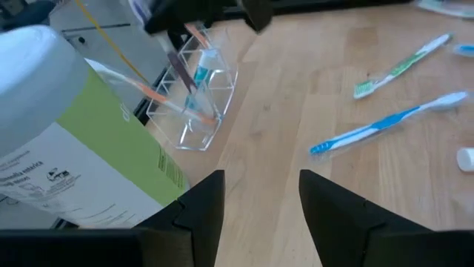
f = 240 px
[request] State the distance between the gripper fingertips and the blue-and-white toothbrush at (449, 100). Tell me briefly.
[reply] The fingertips are 11.4 inches from the blue-and-white toothbrush at (449, 100).
